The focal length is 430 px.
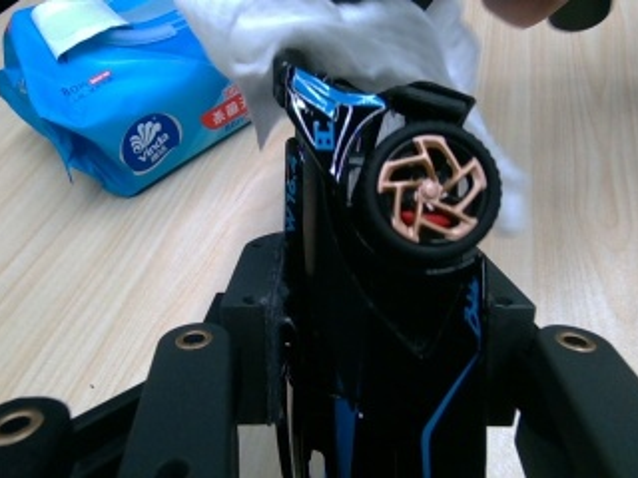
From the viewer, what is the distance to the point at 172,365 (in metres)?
0.07

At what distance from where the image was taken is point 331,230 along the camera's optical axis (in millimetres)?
77

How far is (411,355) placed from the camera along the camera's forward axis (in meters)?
0.07

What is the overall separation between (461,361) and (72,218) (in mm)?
243

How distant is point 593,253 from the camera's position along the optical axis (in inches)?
7.81

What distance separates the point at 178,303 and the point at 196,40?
141mm

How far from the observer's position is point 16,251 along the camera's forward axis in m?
0.23

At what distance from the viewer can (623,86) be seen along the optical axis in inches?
10.43

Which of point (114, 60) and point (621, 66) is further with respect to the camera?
point (621, 66)

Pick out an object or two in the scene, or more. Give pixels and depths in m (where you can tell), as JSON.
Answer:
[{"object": "black toy car", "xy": [349, 289], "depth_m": 0.075}, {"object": "wipe", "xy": [345, 38]}, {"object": "blue pack", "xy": [120, 98], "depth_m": 0.217}]

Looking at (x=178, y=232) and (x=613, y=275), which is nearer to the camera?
(x=613, y=275)

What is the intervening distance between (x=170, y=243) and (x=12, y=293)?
8.2 centimetres

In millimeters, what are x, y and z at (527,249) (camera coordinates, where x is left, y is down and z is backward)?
(-98, 5, -204)

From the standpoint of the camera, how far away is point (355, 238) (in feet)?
0.24

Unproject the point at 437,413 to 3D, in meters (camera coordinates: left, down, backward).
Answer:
(-0.019, 0.029, -0.071)

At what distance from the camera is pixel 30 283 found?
22.1cm

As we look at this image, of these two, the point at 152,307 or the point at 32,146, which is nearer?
the point at 152,307

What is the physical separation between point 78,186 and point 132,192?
0.142 ft
